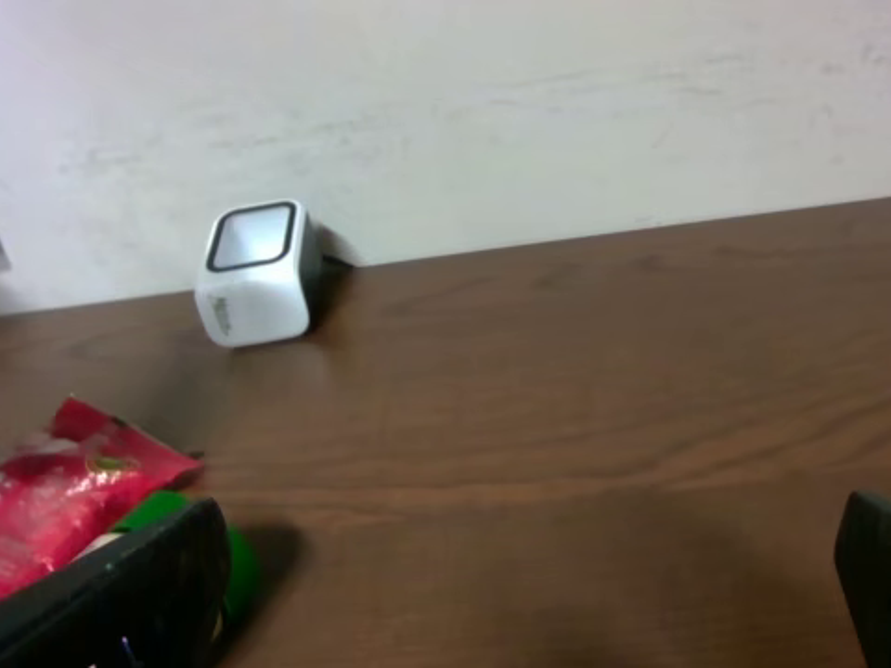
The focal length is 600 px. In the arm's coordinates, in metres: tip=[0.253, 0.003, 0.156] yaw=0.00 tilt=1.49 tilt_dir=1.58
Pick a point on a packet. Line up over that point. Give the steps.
Packet: pixel (30, 511)
Spot straight below the gripper: below the image
Error right in the image ≈ -0.279 m
Error up in the image ≈ 0.155 m
Image right, in the arm's axes = (cos(yaw), sin(yaw)) = (cos(0.00), sin(0.00)) = (1.000, 0.000)
Image up, in the arm's axes = (-sin(yaw), cos(yaw)) = (0.000, 1.000)
Move = error right × image right + error up × image up = -0.279 × (1.000, 0.000) + 0.155 × (0.000, 1.000) = (-0.279, 0.155) m
Goal = tip + move = (0.253, 0.003) + (-0.279, 0.155) = (-0.026, 0.158) m
Length of the move = √((-0.279)² + 0.155²) = 0.319 m
Lined up before the move (within 0.02 m)? 0.319 ≥ 0.02, so no
